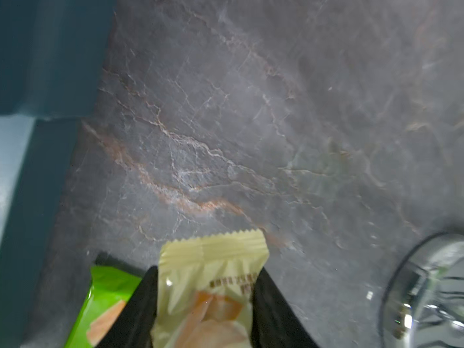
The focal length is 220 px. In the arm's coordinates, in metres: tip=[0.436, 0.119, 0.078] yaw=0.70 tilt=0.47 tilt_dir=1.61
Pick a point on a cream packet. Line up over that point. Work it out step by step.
Cream packet: at (214, 261)
Spot straight below the gripper: (207, 275)
Offset right in the picture ≈ -0.003 m
Offset up in the picture ≈ 0.015 m
Picture right, in the arm's axes = (cos(yaw), sin(yaw)) = (cos(0.70), sin(0.70)) = (0.765, 0.644)
Picture up, in the arm's axes = (-sin(yaw), cos(yaw)) = (-0.644, 0.765)
Move = offset right × picture right + offset up × picture up = -0.003 × (0.765, 0.644) + 0.015 × (-0.644, 0.765) = (-0.012, 0.010) m
New position = tip + move = (0.436, 0.119) + (-0.012, 0.010) = (0.424, 0.129) m
Length of the move = √((-0.012)² + 0.010²) = 0.016 m
Already lined up (within 0.02 m)? 0.016 < 0.02, so yes
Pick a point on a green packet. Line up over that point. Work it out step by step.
Green packet: at (101, 295)
Spot straight below the gripper: (207, 275)
Offset right in the picture ≈ -0.050 m
Offset up in the picture ≈ -0.036 m
Picture right, in the arm's axes = (cos(yaw), sin(yaw)) = (cos(0.70), sin(0.70)) = (0.765, 0.644)
Picture up, in the arm's axes = (-sin(yaw), cos(yaw)) = (-0.644, 0.765)
Move = offset right × picture right + offset up × picture up = -0.050 × (0.765, 0.644) + (-0.036) × (-0.644, 0.765) = (-0.015, -0.060) m
New position = tip + move = (0.436, 0.119) + (-0.015, -0.060) = (0.421, 0.059) m
Length of the move = √((-0.015)² + (-0.060)²) = 0.062 m
Already lined up (within 0.02 m)? 0.062 ≥ 0.02, so no
